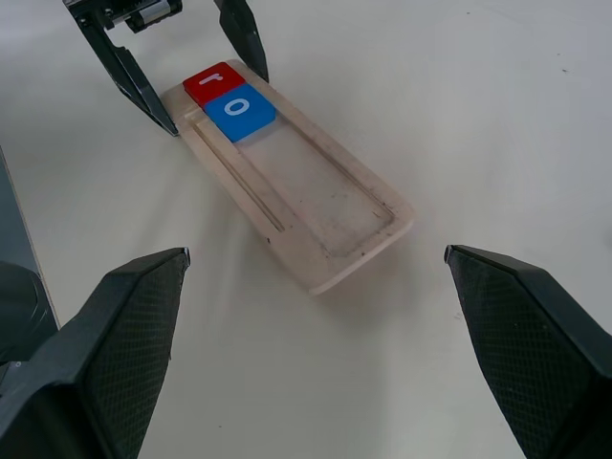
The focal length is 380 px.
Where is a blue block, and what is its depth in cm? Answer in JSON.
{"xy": [241, 112], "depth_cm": 23.1}
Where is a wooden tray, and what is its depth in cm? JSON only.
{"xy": [321, 209], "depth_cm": 19.3}
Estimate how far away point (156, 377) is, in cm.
7.8
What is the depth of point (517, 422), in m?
0.07
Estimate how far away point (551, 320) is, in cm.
6.3
